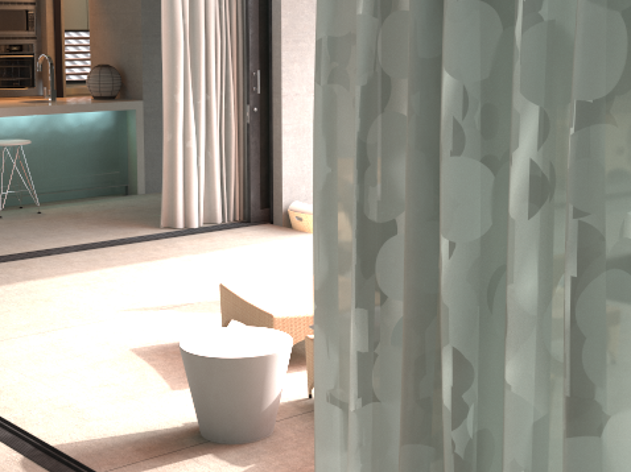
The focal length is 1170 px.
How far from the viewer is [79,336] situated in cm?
654

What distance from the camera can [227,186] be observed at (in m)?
9.84

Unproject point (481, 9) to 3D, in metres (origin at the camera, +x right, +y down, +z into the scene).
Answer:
(0.32, -0.43, 2.19)

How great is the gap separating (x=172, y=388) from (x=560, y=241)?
3.71m

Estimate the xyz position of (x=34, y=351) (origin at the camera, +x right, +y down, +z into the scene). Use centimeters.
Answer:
(-146, 60, 629)

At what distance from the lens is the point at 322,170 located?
2.60 meters

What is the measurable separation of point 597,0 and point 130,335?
4.92m

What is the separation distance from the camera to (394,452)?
265 cm

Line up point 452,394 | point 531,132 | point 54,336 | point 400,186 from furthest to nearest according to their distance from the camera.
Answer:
point 54,336
point 400,186
point 452,394
point 531,132

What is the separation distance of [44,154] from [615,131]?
932 centimetres

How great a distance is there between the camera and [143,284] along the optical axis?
7.77 m

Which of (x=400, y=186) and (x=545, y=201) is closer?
(x=545, y=201)

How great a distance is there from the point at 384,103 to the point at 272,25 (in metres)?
7.14

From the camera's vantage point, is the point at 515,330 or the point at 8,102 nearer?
the point at 515,330

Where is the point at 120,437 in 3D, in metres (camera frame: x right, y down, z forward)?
(-0.81, 0.84, 5.03)

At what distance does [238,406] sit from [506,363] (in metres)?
2.72

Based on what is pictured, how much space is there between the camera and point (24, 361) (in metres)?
6.10

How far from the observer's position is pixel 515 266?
2.20 meters

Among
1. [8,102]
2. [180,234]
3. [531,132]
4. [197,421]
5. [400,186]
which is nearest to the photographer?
[531,132]

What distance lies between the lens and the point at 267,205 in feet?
32.5

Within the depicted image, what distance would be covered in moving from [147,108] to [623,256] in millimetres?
9490

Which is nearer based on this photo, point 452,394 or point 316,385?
point 452,394

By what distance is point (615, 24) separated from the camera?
1.99 meters
